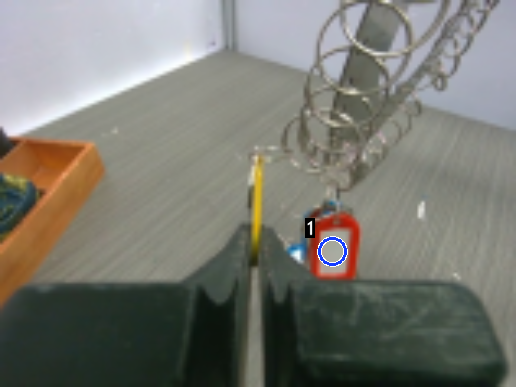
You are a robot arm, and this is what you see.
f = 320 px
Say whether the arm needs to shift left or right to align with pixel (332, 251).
Right

